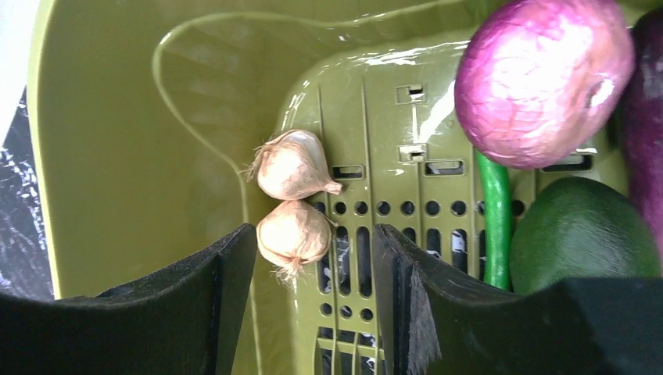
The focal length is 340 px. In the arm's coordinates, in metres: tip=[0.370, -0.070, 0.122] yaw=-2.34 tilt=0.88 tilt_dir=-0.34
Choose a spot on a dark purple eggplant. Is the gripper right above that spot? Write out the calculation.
Dark purple eggplant: pixel (645, 117)
Going straight down, the gripper lands at: (374, 204)
Error right in the picture ≈ 0.126 m
Error up in the picture ≈ 0.048 m
Picture right, in the arm's axes = (cos(yaw), sin(yaw)) = (cos(-2.34), sin(-2.34)) = (-0.696, -0.718)
Picture up, in the arm's axes = (-sin(yaw), cos(yaw)) = (0.718, -0.696)
Move = error right × picture right + error up × picture up = 0.126 × (-0.696, -0.718) + 0.048 × (0.718, -0.696) = (-0.053, -0.124) m
Goal = tip + move = (0.370, -0.070) + (-0.053, -0.124) = (0.317, -0.194) m
Distance to move = √((-0.053)² + (-0.124)²) = 0.135 m
Lined up (within 0.02 m)? 0.135 ≥ 0.02, so no
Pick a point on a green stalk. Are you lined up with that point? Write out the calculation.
Green stalk: pixel (494, 210)
Going straight down, the gripper lands at: (374, 204)
Error right in the picture ≈ 0.071 m
Error up in the picture ≈ 0.002 m
Picture right, in the arm's axes = (cos(yaw), sin(yaw)) = (cos(-2.34), sin(-2.34)) = (-0.696, -0.718)
Picture up, in the arm's axes = (-sin(yaw), cos(yaw)) = (0.718, -0.696)
Move = error right × picture right + error up × picture up = 0.071 × (-0.696, -0.718) + 0.002 × (0.718, -0.696) = (-0.048, -0.052) m
Goal = tip + move = (0.370, -0.070) + (-0.048, -0.052) = (0.322, -0.122) m
Distance to move = √((-0.048)² + (-0.052)²) = 0.071 m
Lined up (within 0.02 m)? 0.071 ≥ 0.02, so no
